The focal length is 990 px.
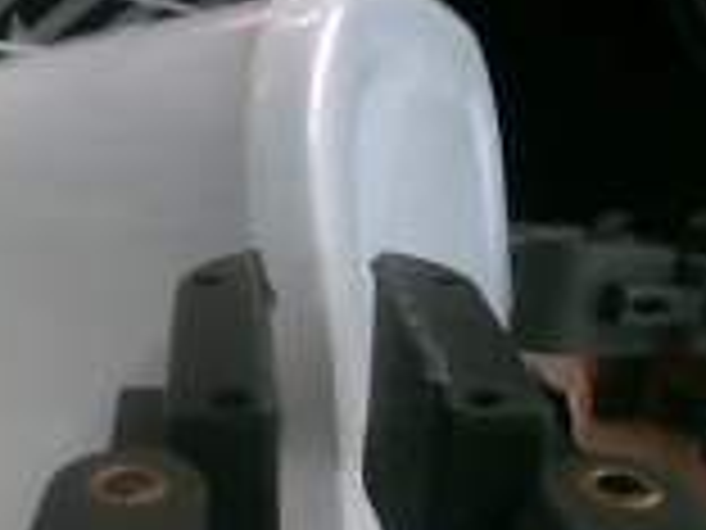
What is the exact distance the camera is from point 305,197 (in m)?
0.133

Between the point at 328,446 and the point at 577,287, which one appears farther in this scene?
the point at 577,287

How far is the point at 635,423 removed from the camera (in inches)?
11.24

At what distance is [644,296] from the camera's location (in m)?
0.236

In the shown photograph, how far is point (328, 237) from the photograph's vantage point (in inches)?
5.21

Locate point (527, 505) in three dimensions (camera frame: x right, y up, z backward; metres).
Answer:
(0.014, -0.019, -0.078)

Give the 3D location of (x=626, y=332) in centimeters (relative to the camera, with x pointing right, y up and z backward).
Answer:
(6.4, -1.6, -23.8)

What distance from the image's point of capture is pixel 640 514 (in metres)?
0.071

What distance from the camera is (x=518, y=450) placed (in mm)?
81

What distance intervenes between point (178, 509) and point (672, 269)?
0.639 feet

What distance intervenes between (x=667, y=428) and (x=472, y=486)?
216 millimetres

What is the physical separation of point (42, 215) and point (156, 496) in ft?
0.335

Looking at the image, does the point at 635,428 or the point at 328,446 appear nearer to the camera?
the point at 328,446

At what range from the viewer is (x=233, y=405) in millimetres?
85

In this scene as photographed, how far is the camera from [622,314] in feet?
0.763

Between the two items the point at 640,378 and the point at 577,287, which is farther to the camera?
the point at 640,378

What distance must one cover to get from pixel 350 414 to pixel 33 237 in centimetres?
6.7
